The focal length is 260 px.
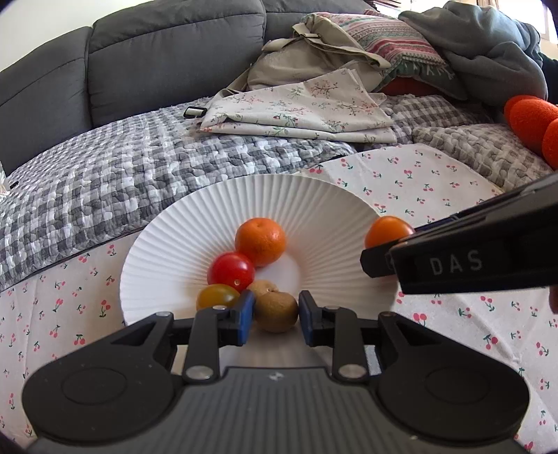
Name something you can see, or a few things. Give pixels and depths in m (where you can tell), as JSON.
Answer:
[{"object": "small brown fruit", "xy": [262, 287]}, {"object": "red tomato", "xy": [231, 269], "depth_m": 0.186}, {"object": "small yellow tomato", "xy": [216, 295], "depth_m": 0.164}, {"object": "mandarin", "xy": [261, 241], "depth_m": 0.204}, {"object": "checked blanket", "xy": [122, 175], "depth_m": 0.290}, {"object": "orange tomato", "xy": [388, 231], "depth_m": 0.151}]

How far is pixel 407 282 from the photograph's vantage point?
8.7cm

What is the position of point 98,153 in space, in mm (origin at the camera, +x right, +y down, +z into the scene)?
(-304, -140, 354)

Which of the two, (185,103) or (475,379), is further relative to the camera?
(185,103)

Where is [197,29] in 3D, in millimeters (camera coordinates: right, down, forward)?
(-236, -620, 575)

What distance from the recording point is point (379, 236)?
154mm

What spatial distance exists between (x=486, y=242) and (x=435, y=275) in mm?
25

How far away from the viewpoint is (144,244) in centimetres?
20.9

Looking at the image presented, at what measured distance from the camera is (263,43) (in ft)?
2.230

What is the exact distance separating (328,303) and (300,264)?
0.173ft

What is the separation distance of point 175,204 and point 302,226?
0.128 metres

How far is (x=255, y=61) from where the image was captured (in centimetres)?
64.8

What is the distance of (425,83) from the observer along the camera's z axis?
493mm

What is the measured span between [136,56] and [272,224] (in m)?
0.741

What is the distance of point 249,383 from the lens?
5.6 centimetres

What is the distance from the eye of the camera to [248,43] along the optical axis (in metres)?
0.630

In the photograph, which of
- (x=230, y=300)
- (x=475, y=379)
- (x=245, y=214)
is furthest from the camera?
(x=245, y=214)

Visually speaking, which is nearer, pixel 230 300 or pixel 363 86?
pixel 230 300
